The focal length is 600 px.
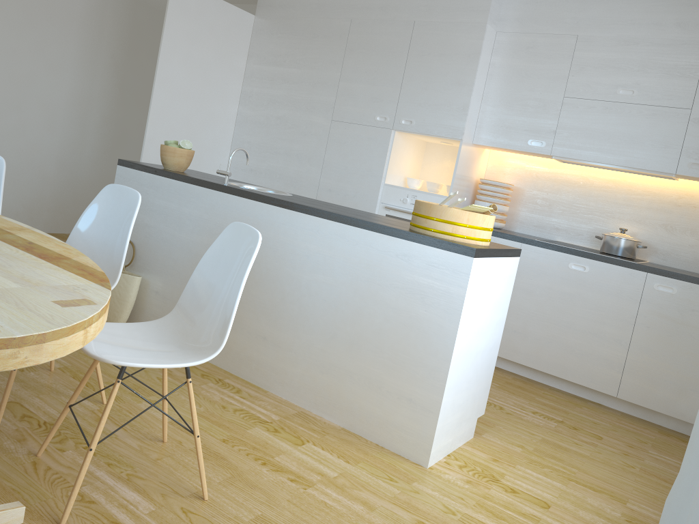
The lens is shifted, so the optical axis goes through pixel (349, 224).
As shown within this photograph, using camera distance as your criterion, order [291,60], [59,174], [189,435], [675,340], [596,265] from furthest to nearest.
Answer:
[59,174]
[291,60]
[596,265]
[675,340]
[189,435]

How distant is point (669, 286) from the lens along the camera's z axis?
12.0 feet

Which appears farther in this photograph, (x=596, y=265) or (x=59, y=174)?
(x=59, y=174)

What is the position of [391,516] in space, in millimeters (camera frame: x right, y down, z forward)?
(147, 1027, 2117)

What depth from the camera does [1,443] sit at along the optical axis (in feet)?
6.82

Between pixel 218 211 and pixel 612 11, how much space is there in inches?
117

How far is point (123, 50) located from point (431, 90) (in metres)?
3.35

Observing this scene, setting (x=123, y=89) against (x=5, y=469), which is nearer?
(x=5, y=469)

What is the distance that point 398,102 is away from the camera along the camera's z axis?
4.74 metres

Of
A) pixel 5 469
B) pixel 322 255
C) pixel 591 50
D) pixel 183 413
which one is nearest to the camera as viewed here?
pixel 5 469

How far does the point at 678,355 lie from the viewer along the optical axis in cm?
362

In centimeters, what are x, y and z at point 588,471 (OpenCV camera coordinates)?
(112, 116, 283)

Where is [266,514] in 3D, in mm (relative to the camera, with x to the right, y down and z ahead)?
(-272, 954, 1980)

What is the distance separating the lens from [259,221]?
10.2 ft

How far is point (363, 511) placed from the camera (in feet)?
6.94

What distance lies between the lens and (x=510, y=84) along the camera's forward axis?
4.46 meters

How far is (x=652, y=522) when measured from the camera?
2.46 meters

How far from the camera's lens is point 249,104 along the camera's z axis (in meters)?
5.61

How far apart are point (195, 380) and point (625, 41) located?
344cm

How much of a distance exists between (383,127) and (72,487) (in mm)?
3506

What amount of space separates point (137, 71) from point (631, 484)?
18.6 feet

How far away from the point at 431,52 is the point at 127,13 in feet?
10.8

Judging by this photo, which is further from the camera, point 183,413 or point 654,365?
point 654,365
